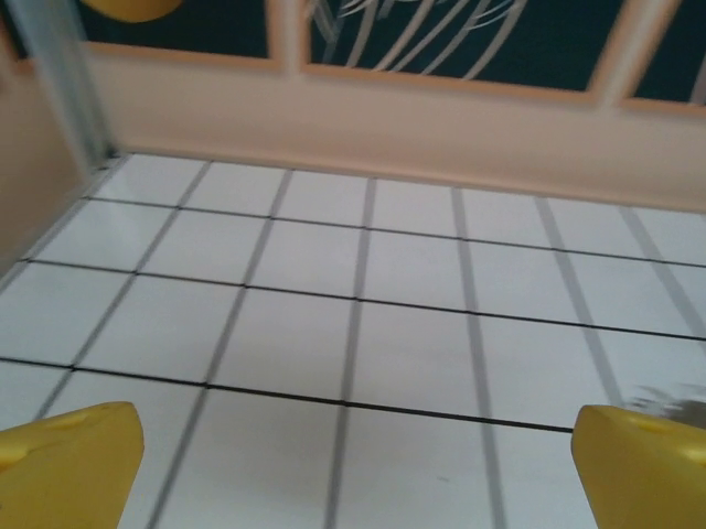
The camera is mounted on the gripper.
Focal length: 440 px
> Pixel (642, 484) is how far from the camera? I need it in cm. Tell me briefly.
It's about 7.3 centimeters away.
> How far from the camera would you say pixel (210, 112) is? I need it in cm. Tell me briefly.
53.8 centimeters, roughly.
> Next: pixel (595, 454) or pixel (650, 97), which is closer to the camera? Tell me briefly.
Going with pixel (595, 454).
